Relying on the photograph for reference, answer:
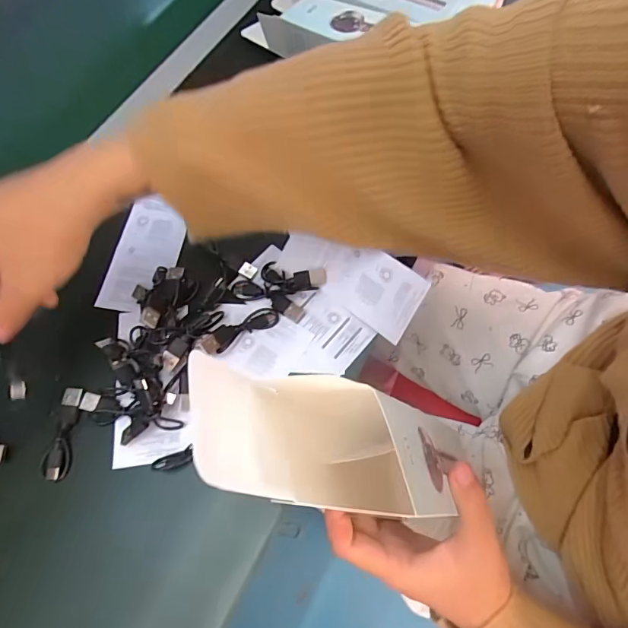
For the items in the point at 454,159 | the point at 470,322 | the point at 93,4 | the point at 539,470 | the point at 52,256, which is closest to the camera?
the point at 52,256

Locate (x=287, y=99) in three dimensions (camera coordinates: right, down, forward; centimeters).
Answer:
(-1.5, -12.0, 23.8)

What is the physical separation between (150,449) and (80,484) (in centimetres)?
5.2

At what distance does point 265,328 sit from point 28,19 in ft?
3.41

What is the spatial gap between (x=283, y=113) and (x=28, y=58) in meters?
1.16

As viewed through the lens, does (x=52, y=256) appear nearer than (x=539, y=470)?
Yes

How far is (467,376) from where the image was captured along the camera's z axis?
48.6cm

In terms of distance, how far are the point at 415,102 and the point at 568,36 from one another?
7.6cm

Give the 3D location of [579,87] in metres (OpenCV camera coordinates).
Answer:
(0.125, -0.106, 0.199)

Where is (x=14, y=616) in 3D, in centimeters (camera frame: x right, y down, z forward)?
(-18.8, 18.9, 26.6)

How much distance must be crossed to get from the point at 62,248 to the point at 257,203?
0.11 metres

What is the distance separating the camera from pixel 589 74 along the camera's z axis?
0.19 m

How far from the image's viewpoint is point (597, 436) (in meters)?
0.34

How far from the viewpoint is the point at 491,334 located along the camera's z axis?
0.47 metres

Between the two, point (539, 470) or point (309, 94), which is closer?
point (309, 94)

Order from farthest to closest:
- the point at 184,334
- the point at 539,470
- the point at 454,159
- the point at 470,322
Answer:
the point at 470,322 > the point at 539,470 > the point at 184,334 > the point at 454,159

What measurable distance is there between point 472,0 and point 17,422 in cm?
54.4

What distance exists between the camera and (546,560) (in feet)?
1.20

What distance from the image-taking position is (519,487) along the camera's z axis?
367 mm

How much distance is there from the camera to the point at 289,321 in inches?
13.26

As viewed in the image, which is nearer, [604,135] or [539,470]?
[604,135]

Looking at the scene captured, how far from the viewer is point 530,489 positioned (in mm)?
359

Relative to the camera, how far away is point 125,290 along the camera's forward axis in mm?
353
